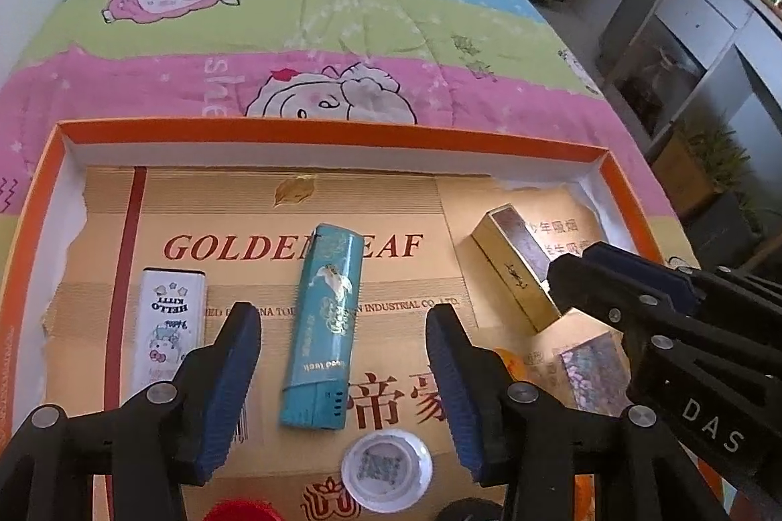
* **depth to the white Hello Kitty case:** 13.3 cm
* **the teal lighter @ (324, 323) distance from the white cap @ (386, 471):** 6.0 cm
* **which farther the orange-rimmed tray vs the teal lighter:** the orange-rimmed tray
